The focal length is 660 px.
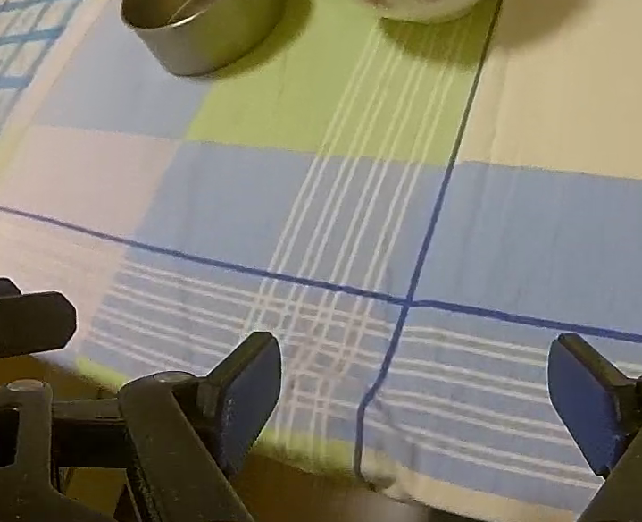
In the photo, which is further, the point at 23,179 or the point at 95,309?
the point at 23,179

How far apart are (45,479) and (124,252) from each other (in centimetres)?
32.8

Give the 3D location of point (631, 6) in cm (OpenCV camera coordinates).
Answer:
(16.9, -13.9, 32.0)

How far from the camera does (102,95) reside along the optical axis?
1.556 ft

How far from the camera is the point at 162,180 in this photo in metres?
0.401

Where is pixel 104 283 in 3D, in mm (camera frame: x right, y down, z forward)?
(-128, 15, 380)

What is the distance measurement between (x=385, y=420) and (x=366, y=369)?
2.6 centimetres

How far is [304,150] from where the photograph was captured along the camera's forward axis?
36.6cm

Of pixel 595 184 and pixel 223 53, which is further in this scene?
pixel 223 53

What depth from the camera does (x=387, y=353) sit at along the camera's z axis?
291 millimetres

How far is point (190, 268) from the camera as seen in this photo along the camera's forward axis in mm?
359

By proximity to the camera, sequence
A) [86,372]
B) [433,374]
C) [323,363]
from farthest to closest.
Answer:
[86,372], [323,363], [433,374]

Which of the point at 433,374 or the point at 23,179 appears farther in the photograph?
the point at 23,179

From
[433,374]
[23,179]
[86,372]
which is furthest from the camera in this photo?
[23,179]

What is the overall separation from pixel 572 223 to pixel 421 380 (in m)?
0.096

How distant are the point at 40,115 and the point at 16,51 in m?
0.831

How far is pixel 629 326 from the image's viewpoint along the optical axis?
0.247m

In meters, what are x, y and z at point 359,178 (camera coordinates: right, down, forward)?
(0.020, -0.042, 0.343)

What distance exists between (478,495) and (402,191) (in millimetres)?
153

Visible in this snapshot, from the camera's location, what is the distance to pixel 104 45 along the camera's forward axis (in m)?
0.508

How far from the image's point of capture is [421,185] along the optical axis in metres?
0.325

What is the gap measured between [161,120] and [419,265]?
0.217m

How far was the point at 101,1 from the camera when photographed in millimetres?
550
